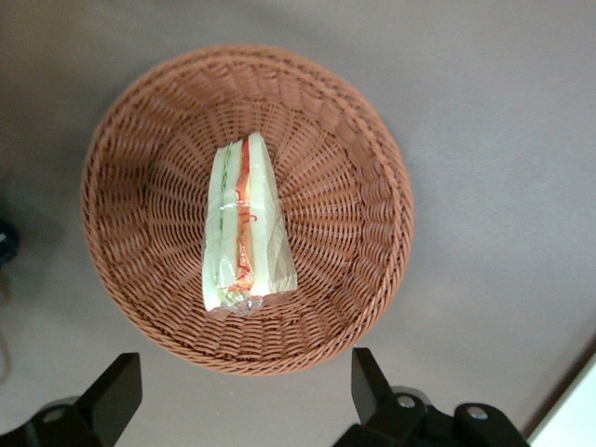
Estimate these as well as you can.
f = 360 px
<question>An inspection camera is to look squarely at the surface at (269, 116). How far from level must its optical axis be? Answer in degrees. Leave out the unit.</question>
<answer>83</answer>
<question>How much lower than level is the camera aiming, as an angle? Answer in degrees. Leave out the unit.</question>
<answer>76</answer>
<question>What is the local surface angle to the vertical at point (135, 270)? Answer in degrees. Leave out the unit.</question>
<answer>33</answer>
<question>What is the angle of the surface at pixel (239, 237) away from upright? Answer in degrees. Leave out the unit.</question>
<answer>47</answer>
